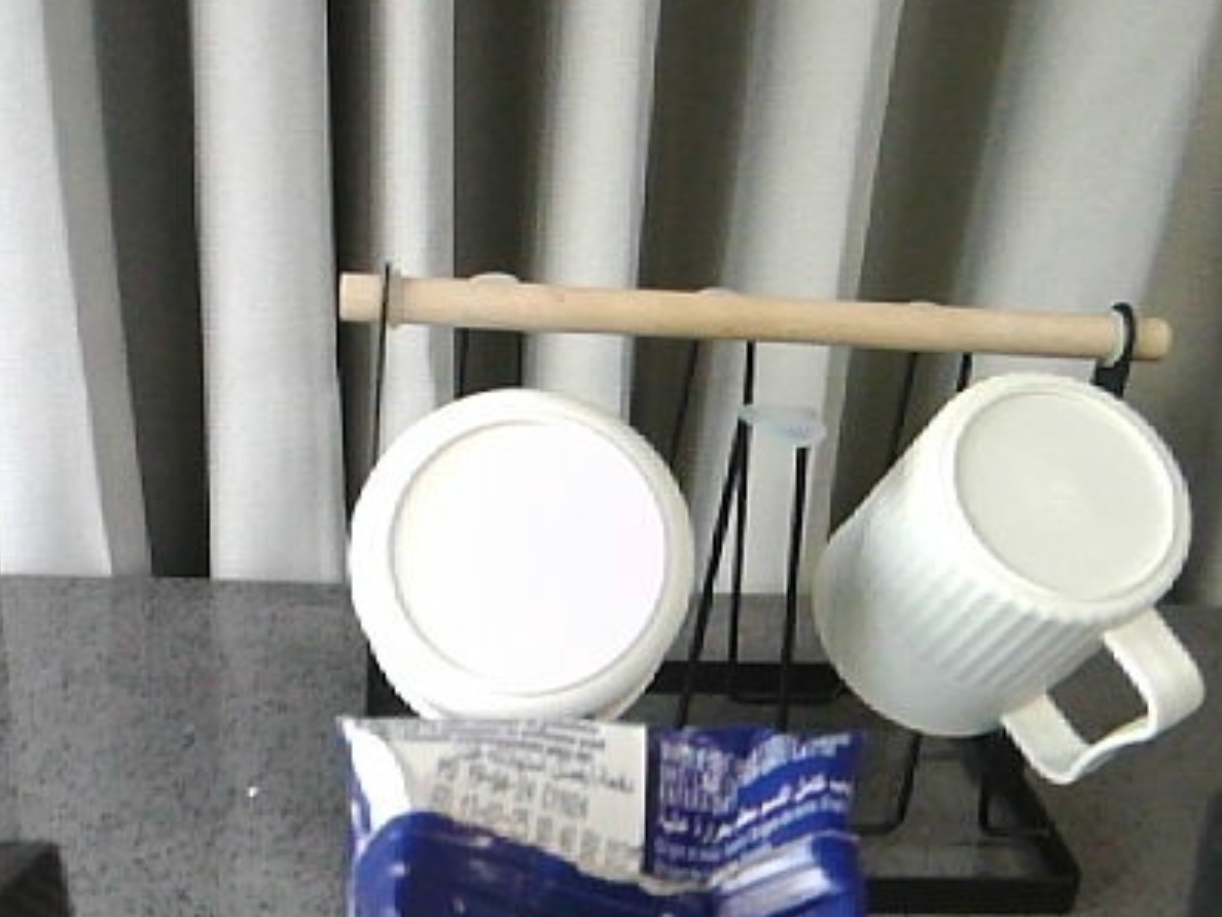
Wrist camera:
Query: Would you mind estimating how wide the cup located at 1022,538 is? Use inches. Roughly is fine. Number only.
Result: 4
